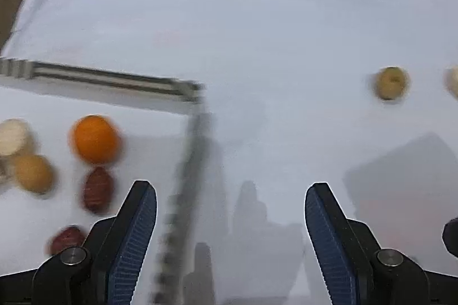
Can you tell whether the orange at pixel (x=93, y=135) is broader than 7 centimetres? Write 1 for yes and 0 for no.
0
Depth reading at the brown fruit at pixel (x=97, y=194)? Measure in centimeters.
about 19.1 centimetres
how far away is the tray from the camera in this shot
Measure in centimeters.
about 24.3 centimetres
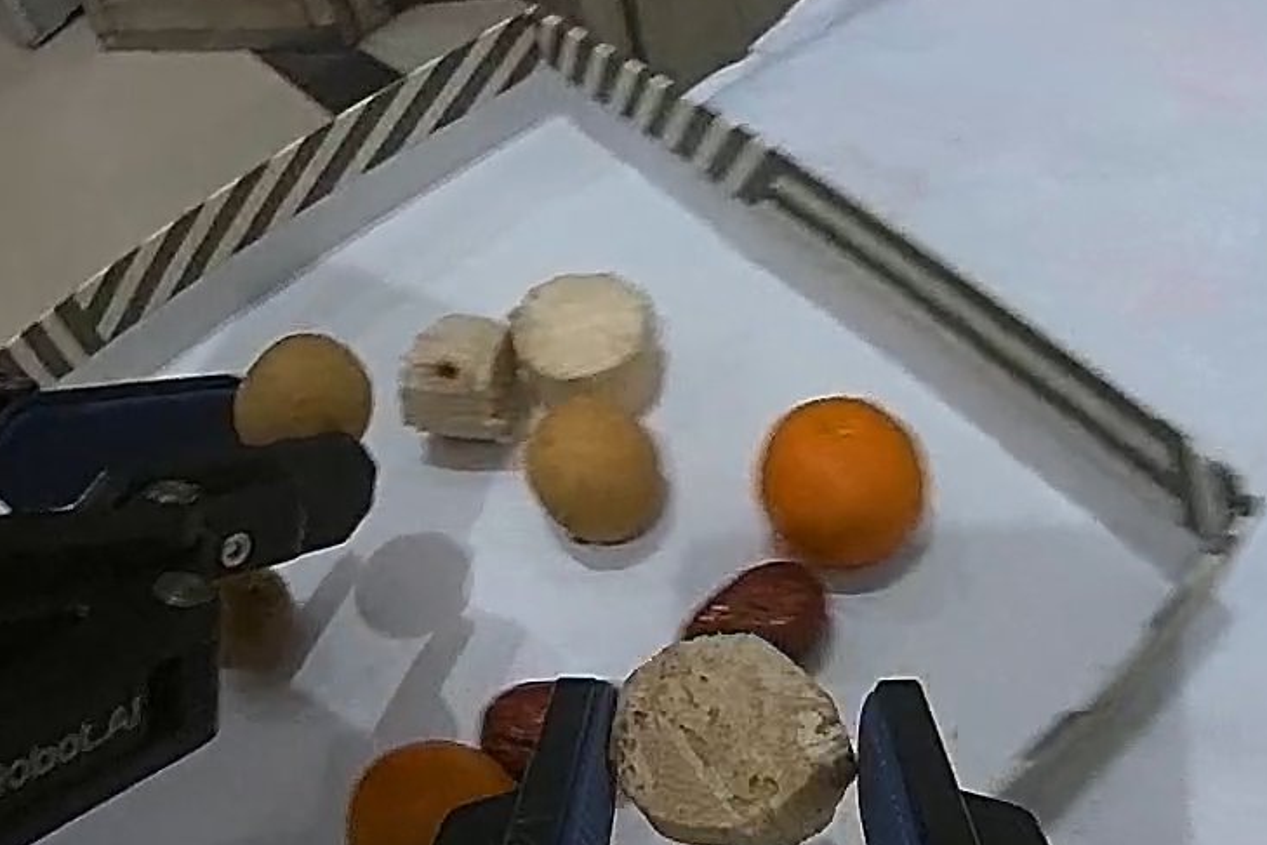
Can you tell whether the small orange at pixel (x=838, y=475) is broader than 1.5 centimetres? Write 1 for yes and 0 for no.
1
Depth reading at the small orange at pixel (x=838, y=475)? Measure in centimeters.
about 18.9 centimetres
